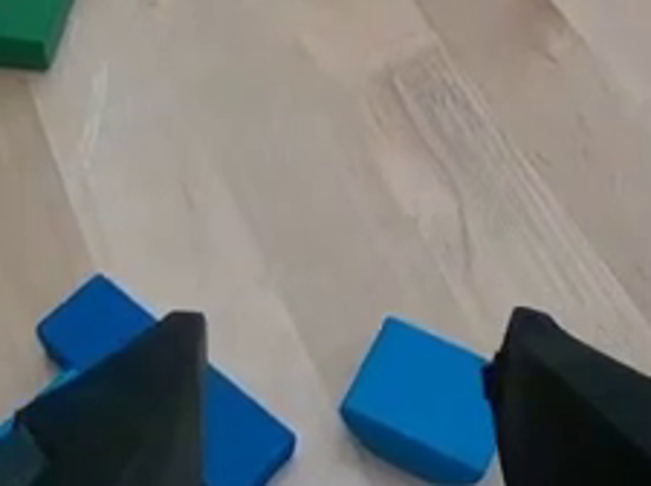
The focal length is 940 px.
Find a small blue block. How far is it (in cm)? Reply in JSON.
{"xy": [418, 412], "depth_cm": 23.2}
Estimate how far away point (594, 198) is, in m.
0.295
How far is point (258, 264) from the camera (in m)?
0.279
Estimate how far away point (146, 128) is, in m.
0.308
